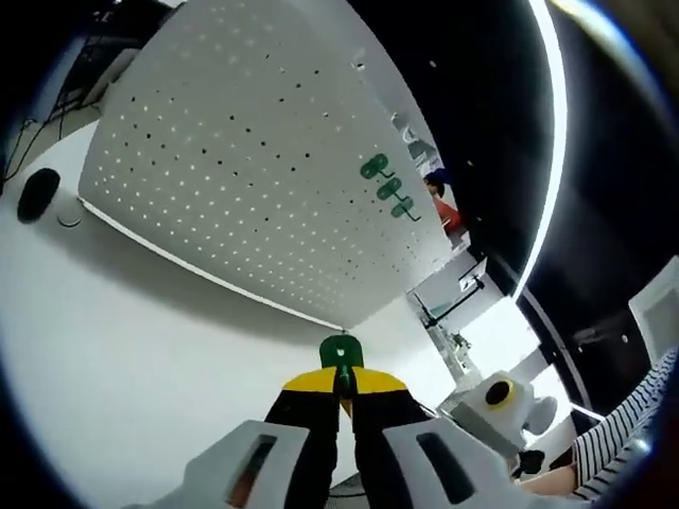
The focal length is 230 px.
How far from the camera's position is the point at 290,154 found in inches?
9.79

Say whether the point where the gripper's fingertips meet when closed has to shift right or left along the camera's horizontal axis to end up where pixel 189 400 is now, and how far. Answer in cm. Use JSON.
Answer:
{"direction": "left", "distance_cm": 17.5}

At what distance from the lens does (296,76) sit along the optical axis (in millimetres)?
181

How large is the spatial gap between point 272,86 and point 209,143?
0.096 m

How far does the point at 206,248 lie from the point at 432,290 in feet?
17.136

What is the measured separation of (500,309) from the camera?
4238 millimetres

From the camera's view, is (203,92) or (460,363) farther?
(460,363)

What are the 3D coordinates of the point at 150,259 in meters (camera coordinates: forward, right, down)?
(0.244, -0.285, -0.004)

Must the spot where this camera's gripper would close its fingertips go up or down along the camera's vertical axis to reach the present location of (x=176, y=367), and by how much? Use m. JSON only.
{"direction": "down", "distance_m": 0.077}

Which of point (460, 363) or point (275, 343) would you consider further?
point (460, 363)

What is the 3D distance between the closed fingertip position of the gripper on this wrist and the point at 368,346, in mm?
618

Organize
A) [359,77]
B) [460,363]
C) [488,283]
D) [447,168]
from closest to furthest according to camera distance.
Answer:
1. [359,77]
2. [460,363]
3. [447,168]
4. [488,283]

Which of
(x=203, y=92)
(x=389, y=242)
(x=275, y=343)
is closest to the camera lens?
(x=203, y=92)

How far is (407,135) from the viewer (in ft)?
7.855

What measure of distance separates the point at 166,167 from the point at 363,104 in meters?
0.255

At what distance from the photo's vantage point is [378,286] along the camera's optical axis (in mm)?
520

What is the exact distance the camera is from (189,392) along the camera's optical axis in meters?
0.186

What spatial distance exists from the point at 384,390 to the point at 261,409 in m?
0.270

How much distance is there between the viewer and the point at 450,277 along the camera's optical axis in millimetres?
4896

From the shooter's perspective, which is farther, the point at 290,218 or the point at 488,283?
the point at 488,283

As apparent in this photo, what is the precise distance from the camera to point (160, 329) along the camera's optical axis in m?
0.206

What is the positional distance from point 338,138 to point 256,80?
12.8 centimetres

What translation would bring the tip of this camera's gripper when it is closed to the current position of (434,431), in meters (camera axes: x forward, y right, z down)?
(-0.076, 0.030, -0.001)

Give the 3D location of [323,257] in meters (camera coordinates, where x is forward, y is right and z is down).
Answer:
(0.391, -0.032, -0.008)

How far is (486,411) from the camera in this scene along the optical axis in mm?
119

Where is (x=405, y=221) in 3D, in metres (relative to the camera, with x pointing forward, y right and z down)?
(0.395, 0.117, -0.075)

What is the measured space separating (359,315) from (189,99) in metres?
0.585
